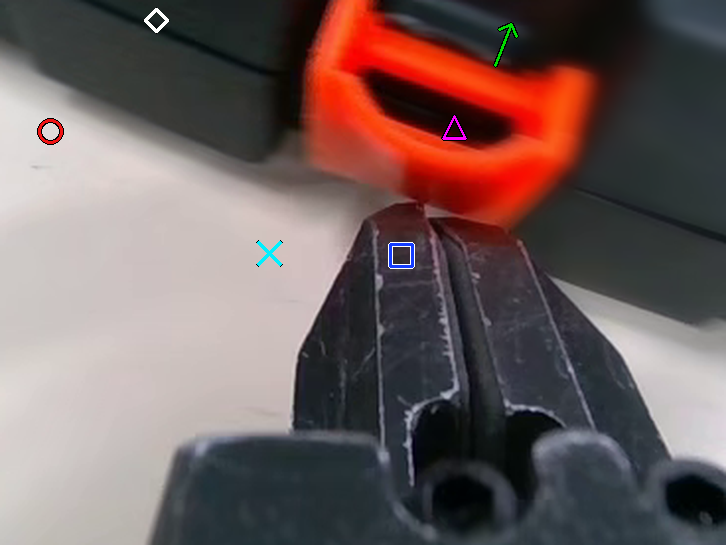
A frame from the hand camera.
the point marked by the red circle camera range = 5.1in
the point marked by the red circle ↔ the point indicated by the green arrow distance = 3.1in
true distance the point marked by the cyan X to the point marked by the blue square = 1.7in
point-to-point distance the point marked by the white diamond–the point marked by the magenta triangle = 1.5in
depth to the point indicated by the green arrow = 3.6in
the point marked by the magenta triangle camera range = 3.7in
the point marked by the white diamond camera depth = 3.8in
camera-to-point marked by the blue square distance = 3.3in
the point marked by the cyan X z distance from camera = 4.8in
